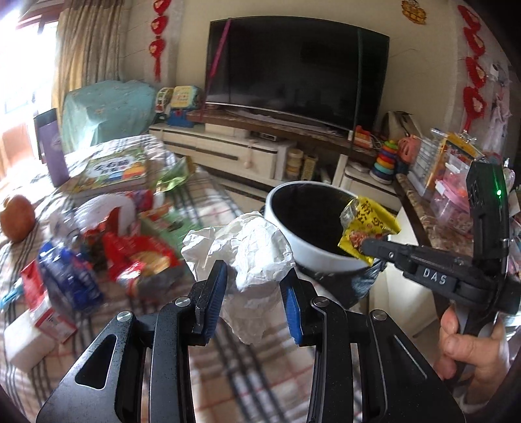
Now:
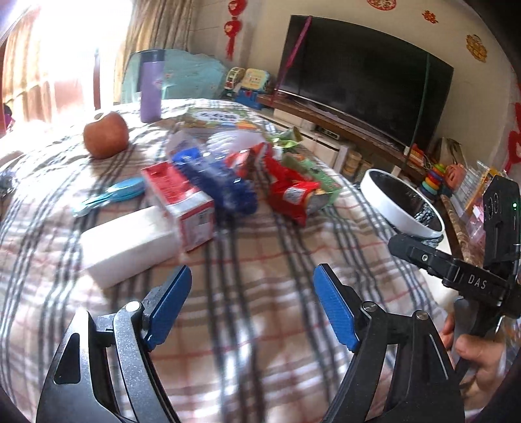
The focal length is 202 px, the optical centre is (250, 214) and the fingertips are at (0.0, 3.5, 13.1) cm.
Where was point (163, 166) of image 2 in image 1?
[32, 266]
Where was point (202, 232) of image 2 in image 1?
[63, 329]
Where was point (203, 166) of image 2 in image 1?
[50, 265]
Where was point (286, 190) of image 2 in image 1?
[119, 276]
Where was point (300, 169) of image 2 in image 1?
[153, 233]
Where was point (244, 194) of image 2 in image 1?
[79, 290]
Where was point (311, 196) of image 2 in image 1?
[140, 281]
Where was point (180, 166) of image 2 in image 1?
[40, 265]
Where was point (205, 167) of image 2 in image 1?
[51, 265]
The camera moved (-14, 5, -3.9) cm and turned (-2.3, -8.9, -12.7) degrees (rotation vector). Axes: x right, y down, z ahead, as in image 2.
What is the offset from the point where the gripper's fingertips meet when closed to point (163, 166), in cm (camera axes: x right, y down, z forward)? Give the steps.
Match in image 1: (32, 266)
Lens distortion: too large to triangulate
Estimated depth ≈ 18.8 cm
Right of the camera ≈ -8.9 cm
Down from the camera ≈ -4.9 cm
Offset = (right, down, depth) − fingertips = (-8.9, -4.9, 18.8) − (0.0, 3.5, 13.1) = (-8.9, -8.4, 5.7) cm
Between the fingers? no
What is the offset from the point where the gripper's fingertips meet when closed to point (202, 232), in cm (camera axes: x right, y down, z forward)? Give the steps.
Match in image 1: (63, 329)
Lens distortion: too large to triangulate
Estimated depth ≈ 17.1 cm
Right of the camera ≈ -4.2 cm
Down from the camera ≈ 1.6 cm
Offset = (right, down, depth) − fingertips = (-4.2, 1.6, 17.1) − (0.0, 3.5, 13.1) = (-4.2, -1.9, 4.0) cm
Between the fingers? no
